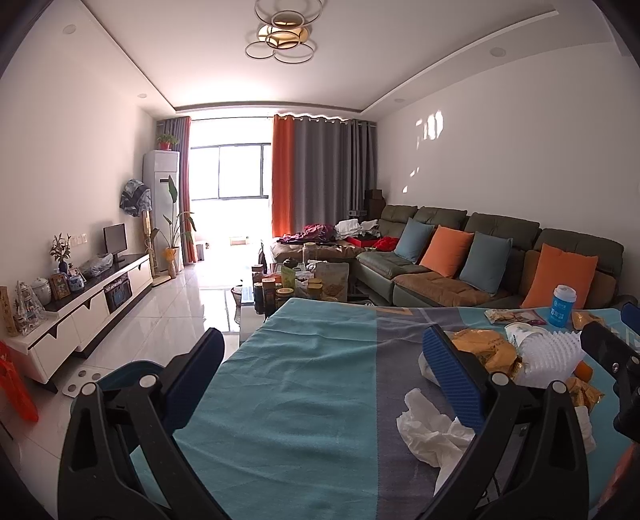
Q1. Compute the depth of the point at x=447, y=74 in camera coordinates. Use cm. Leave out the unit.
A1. 171.8

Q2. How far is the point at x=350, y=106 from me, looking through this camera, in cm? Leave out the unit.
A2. 321.6

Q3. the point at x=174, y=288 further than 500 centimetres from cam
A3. No.

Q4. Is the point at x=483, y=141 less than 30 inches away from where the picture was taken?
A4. No.

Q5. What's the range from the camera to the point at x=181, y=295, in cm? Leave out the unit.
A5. 223.5

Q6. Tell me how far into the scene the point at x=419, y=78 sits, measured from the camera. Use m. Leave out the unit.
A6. 1.967

